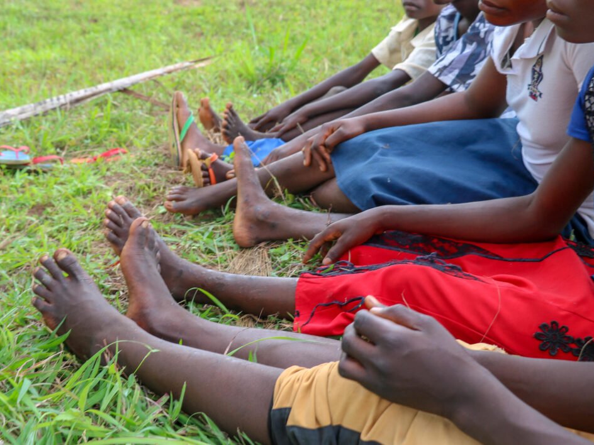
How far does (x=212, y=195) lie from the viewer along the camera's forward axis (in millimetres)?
2565

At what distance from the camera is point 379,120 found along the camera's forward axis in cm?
252

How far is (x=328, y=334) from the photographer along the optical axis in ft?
5.41

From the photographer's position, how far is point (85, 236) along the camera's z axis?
7.95ft

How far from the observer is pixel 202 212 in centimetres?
264

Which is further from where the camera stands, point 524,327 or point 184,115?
point 184,115

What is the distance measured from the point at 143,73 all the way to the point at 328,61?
1455 millimetres

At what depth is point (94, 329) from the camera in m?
1.64

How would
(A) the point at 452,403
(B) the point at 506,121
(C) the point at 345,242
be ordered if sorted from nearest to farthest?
(A) the point at 452,403 → (C) the point at 345,242 → (B) the point at 506,121

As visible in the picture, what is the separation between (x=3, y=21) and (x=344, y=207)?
16.8ft

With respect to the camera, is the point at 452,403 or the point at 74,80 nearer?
the point at 452,403

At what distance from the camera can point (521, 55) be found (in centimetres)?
201

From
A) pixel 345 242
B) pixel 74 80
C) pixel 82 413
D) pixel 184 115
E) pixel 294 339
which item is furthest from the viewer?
pixel 74 80

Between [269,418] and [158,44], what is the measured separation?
184 inches

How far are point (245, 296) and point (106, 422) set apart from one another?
0.60 m

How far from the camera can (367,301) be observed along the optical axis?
3.90 feet

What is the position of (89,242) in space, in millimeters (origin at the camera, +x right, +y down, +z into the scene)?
(-824, 81, 2387)

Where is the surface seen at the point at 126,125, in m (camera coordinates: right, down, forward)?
(-1.04, -0.59, 3.67)

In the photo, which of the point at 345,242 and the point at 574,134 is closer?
the point at 574,134

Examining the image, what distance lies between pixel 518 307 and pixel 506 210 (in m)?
0.41

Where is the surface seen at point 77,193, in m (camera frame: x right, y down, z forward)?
(-1.02, -0.13, 2.81)

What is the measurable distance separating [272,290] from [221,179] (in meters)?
0.99

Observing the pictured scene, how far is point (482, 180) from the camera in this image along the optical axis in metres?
2.10
